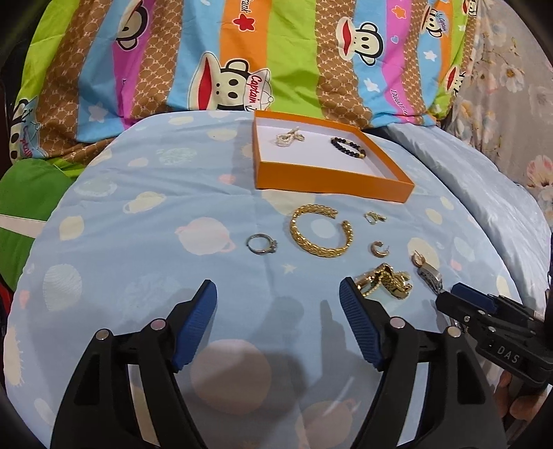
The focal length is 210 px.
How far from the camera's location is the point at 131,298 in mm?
115

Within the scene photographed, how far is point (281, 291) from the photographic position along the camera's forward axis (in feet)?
0.472

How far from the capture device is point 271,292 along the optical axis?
0.142m

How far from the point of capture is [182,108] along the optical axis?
1.382 feet

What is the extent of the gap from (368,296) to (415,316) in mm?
50

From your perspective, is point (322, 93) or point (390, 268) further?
point (322, 93)

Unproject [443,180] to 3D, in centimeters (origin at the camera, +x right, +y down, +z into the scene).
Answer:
(37.9, -9.9, 36.3)

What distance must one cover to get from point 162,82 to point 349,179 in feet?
1.689

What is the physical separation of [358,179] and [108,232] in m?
0.259

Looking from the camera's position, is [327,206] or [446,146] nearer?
[327,206]

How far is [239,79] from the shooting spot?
1.426ft

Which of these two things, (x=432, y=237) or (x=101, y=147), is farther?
(x=101, y=147)

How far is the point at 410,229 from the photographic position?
0.218 metres

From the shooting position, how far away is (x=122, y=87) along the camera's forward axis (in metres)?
0.368

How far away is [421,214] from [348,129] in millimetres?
227

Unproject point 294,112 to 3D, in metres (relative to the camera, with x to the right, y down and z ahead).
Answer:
(0.047, -0.290, 0.499)

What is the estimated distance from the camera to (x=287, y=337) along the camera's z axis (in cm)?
12.0

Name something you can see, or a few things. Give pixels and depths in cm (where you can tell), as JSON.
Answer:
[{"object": "colourful cartoon-print quilt", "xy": [241, 59], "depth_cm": 41.6}, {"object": "black bead bracelet", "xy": [347, 147]}, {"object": "gold bangle", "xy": [319, 230]}, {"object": "silver ring", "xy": [261, 244]}, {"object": "gold watch", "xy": [387, 284], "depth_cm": 15.5}, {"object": "orange tray", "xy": [331, 181], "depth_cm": 22.1}]
